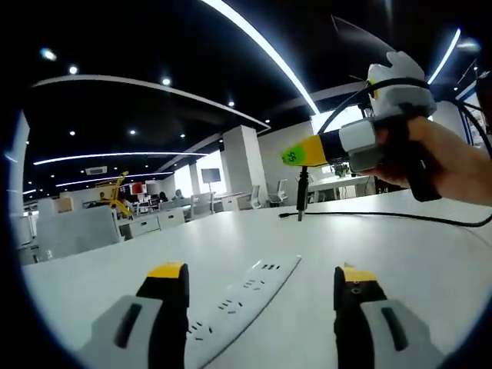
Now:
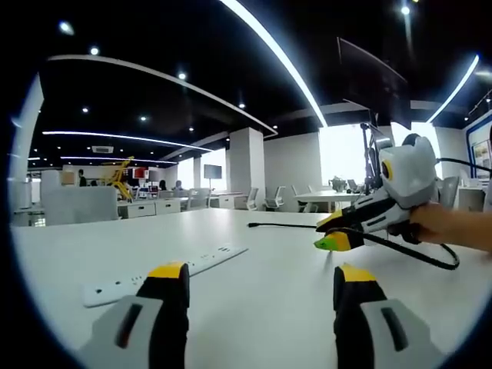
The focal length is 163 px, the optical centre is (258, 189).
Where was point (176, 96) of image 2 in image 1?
[162, 104]
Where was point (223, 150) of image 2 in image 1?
[218, 152]
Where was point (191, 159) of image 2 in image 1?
[187, 166]
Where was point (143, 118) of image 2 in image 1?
[132, 132]
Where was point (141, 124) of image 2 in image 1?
[131, 139]
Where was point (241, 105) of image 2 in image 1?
[231, 103]
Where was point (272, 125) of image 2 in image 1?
[264, 120]
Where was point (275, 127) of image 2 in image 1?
[267, 122]
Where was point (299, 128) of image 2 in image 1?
[291, 119]
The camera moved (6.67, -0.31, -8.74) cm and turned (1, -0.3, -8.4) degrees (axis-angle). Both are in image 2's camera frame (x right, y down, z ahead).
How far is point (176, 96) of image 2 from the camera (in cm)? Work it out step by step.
Same point in image 1: (162, 104)
Lens distortion: too large to triangulate
Estimated depth ≈ 272.3 cm
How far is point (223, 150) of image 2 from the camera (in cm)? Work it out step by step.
Same point in image 1: (218, 152)
Lens distortion: small
With the camera's turn undone = (218, 152) rotated by (-1, 0.3, 8.4) degrees = (225, 150)
Disparity in x = 225 - 223 = 2 px, too small to triangulate
Estimated depth ≈ 628.6 cm
